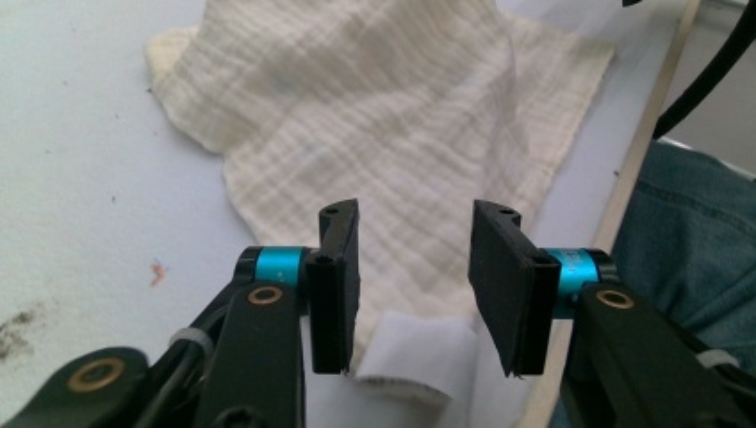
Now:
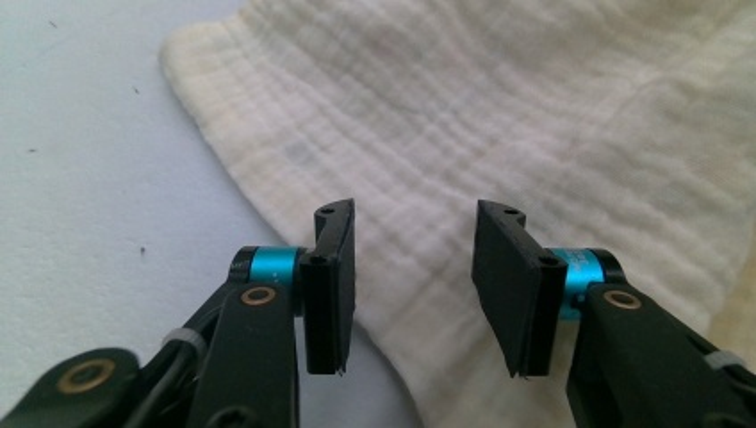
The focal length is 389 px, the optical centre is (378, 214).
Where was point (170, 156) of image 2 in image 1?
[136, 151]
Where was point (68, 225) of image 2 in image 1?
[67, 190]
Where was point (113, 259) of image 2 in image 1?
[94, 206]
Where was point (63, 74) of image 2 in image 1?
[70, 110]
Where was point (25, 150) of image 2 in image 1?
[43, 152]
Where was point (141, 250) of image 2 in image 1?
[113, 200]
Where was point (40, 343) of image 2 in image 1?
[45, 250]
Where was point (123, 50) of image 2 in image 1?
[111, 95]
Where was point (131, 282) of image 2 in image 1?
[105, 217]
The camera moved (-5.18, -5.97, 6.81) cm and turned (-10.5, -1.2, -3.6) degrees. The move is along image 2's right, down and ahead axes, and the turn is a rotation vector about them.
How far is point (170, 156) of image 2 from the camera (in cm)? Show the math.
Same point in image 1: (136, 151)
Lens distortion: small
Without the rotation = (136, 151) rotated by (10.5, 1.2, 3.6) degrees = (142, 60)
Parallax in y = 60 - 156 = -96 px
Pixels from centre = 60 - 214 = -154 px
Depth = (focal length * move down - pixels from centre * move ahead) / parallax = (389 * (-5.97) - (-154) * 6.81) / (-96) = (-2322.33 - (-1048.74)) / (-96) = -1273.59 / (-96) = 13.3 cm
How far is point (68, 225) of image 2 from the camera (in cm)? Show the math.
Same point in image 1: (67, 190)
Lens distortion: small
Without the rotation = (67, 190) rotated by (10.5, 1.2, 3.6) degrees = (75, 98)
Parallax in y = 98 - 225 = -127 px
Pixels from centre = 98 - 214 = -116 px
Depth = (focal length * move down - pixels from centre * move ahead) / parallax = (389 * (-5.97) - (-116) * 6.81) / (-127) = (-2322.33 - (-789.96)) / (-127) = -1532.37 / (-127) = 12.1 cm
